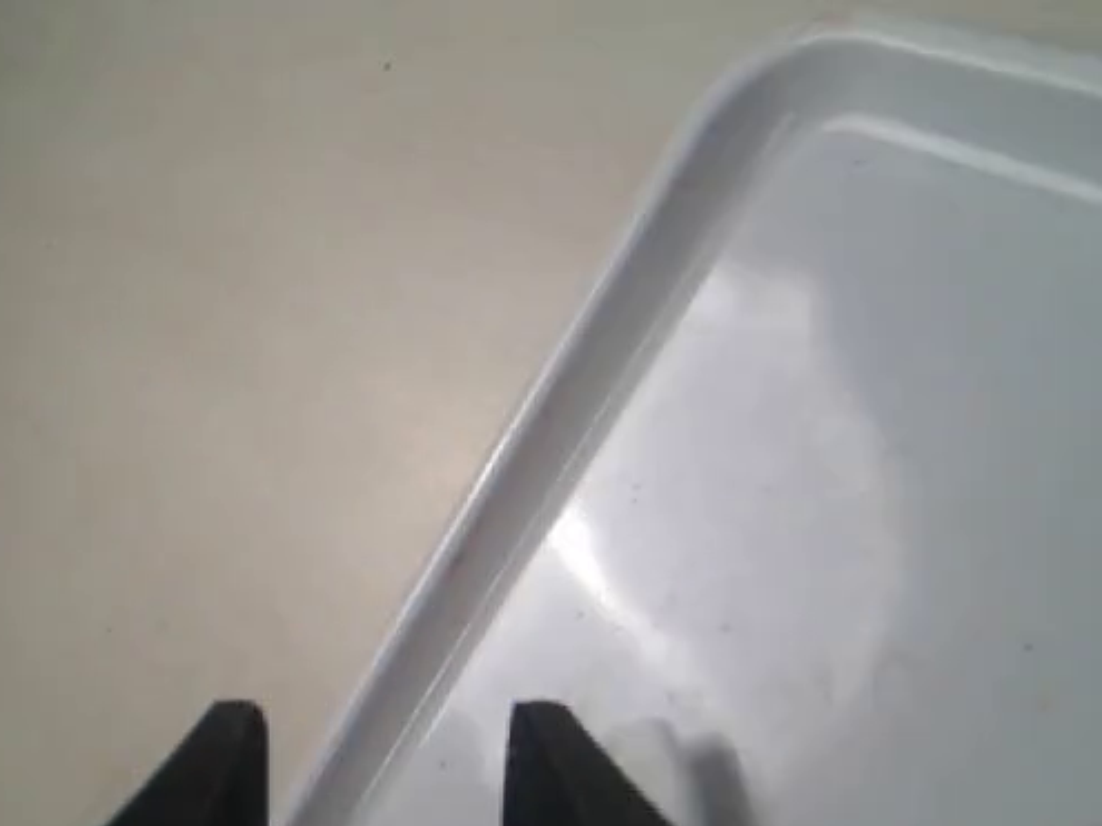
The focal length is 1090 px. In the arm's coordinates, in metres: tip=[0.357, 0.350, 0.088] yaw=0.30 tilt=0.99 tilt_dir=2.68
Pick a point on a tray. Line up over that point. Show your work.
Tray: pixel (784, 522)
Going straight down, the gripper lands at: (815, 788)
Error right in the picture ≈ -0.002 m
Error up in the picture ≈ 0.047 m
Picture right, in the arm's axes = (cos(yaw), sin(yaw)) = (cos(0.30), sin(0.30)) = (0.955, 0.296)
Picture up, in the arm's axes = (-sin(yaw), cos(yaw)) = (-0.296, 0.955)
Move = error right × picture right + error up × picture up = -0.002 × (0.955, 0.296) + 0.047 × (-0.296, 0.955) = (-0.016, 0.044) m
Target = tip + move = (0.357, 0.350) + (-0.016, 0.044) = (0.341, 0.394) m
Length of the move = √((-0.016)² + 0.044²) = 0.047 m
Lined up before the move (within 0.02 m)? 0.047 ≥ 0.02, so no
